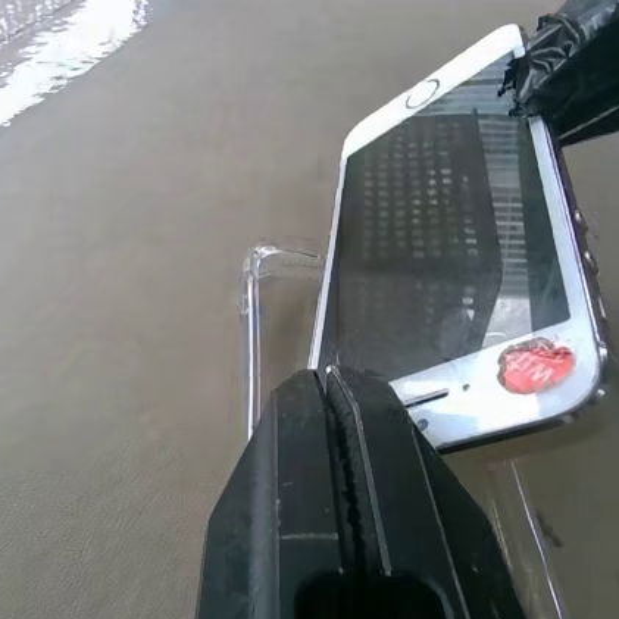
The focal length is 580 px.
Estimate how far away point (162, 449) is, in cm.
11.9
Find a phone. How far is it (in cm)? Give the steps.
Pixel: (458, 293)
Edge pixels: (320, 290), (574, 210)
Size in pixels = sqrt((574 - 320)**2 + (290 - 210)**2) = 266 px
Actual size ~ 5.5 cm
Distance from the camera = focal length * actual size / size in pixels = 580 * 5.5 / 266 = 12.0 cm
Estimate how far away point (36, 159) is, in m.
0.174
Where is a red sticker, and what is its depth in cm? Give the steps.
Pixel: (532, 366)
Edge pixels: (500, 366), (574, 366)
Size in pixels = 574 - 500 = 74 px
Actual size ~ 1.1 cm
Distance from the camera = focal length * actual size / size in pixels = 580 * 1.1 / 74 = 8.6 cm
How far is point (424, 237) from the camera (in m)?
0.126
